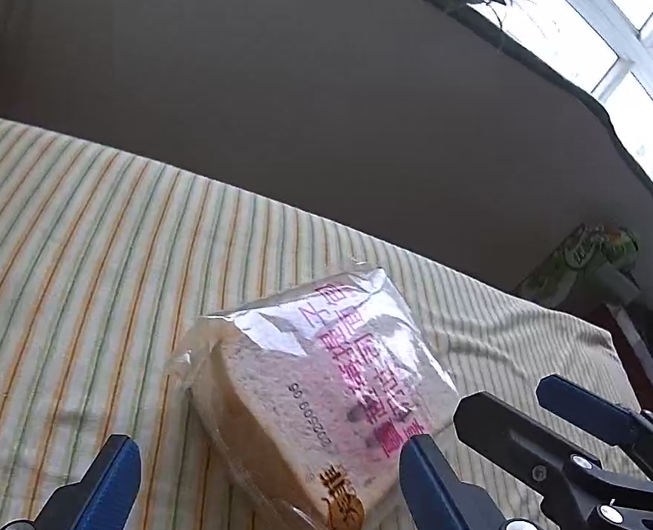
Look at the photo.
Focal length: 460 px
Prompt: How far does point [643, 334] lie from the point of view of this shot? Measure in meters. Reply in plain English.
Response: It's 0.889 m away.

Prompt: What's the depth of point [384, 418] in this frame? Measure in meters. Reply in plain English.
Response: 0.158 m.

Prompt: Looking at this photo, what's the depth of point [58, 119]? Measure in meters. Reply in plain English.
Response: Maybe 0.605 m.

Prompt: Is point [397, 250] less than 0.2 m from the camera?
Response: nope

